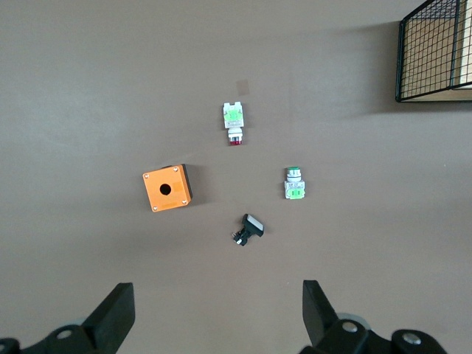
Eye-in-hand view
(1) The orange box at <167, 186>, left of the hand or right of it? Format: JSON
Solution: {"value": "left"}
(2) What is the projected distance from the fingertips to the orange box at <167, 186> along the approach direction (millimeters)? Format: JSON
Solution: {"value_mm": 389}
